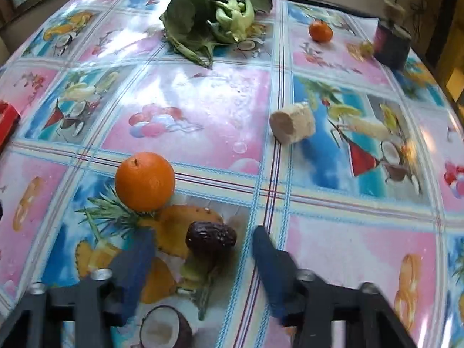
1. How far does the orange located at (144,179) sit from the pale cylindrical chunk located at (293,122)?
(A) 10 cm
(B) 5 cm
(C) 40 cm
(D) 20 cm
A
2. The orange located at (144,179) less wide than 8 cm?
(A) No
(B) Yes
B
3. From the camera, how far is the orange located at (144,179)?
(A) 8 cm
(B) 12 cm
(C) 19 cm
B
